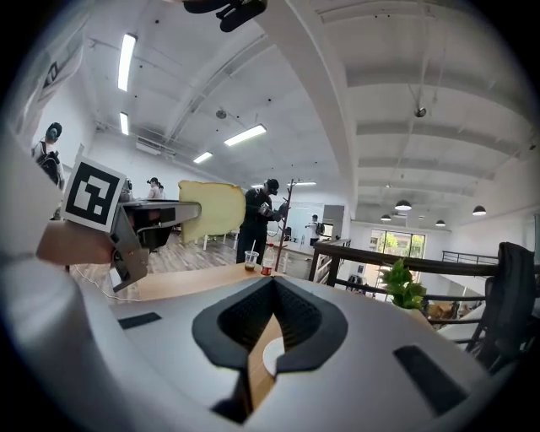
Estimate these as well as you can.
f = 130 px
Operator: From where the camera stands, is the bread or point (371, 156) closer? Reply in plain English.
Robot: The bread is the nearer one.
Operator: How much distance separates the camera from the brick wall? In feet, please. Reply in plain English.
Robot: There isn't a brick wall in this view.
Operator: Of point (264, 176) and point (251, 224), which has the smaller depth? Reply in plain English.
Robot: Point (251, 224) is closer to the camera.
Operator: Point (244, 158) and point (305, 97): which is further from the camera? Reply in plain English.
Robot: Point (244, 158) lies farther out.
